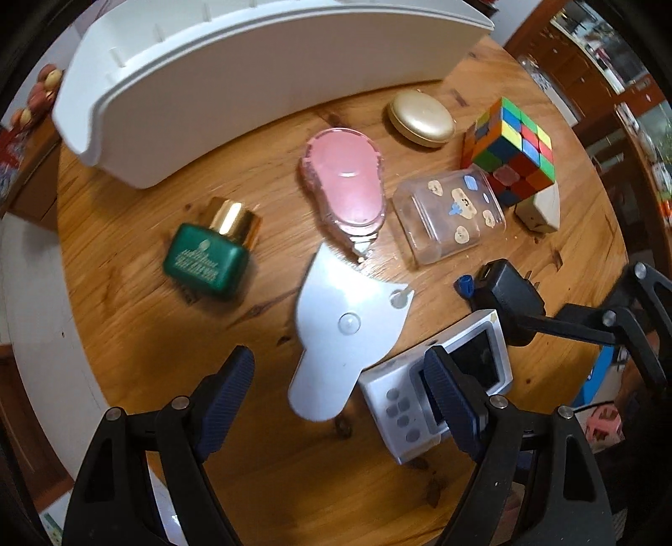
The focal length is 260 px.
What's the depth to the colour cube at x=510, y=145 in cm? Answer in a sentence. The colour cube at x=510, y=145 is at a depth of 11.5 cm.
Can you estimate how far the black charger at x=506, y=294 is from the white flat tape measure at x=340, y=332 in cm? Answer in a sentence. Between the white flat tape measure at x=340, y=332 and the black charger at x=506, y=294, the distance is 10.3 cm.
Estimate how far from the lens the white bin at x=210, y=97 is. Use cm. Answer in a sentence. In camera coordinates, the white bin at x=210, y=97 has a depth of 9.1 cm.
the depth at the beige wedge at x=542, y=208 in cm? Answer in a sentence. The depth of the beige wedge at x=542, y=208 is 14.7 cm.
